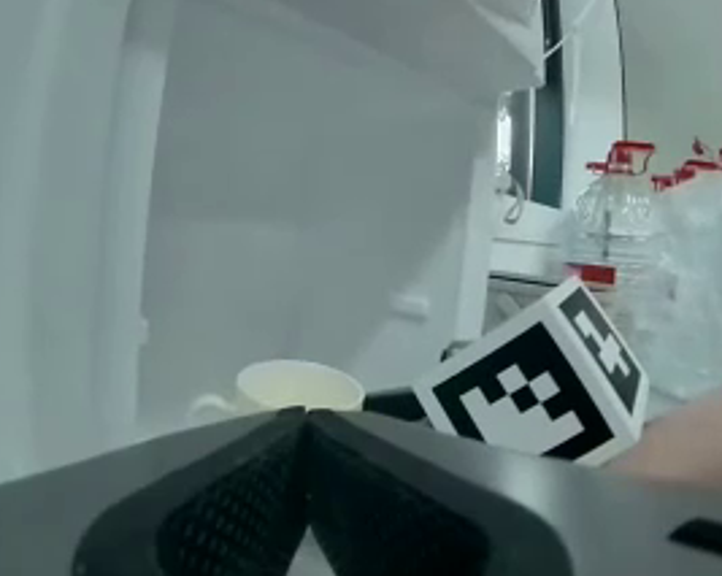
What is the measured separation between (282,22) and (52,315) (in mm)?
149

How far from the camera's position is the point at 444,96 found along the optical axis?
25.4 cm

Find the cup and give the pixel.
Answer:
(298, 388)

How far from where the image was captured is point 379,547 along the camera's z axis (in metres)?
0.087

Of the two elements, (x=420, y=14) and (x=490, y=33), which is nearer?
(x=420, y=14)

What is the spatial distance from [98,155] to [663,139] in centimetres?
179.8

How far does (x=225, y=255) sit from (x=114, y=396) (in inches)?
6.21

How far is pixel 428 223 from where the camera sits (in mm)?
300

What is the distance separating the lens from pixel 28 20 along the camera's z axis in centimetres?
6.3

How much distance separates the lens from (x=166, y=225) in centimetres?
24.3

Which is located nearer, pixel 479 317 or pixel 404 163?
pixel 404 163

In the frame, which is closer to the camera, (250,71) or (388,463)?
(388,463)

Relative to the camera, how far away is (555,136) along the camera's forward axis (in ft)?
5.332

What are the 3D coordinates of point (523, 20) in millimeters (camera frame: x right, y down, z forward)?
(109, -163, 218)

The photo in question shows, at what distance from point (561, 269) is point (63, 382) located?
1.044 m

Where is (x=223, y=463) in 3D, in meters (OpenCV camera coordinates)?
(-0.028, 0.039, 0.084)

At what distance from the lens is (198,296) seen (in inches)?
10.91

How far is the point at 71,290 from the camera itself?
10.1cm
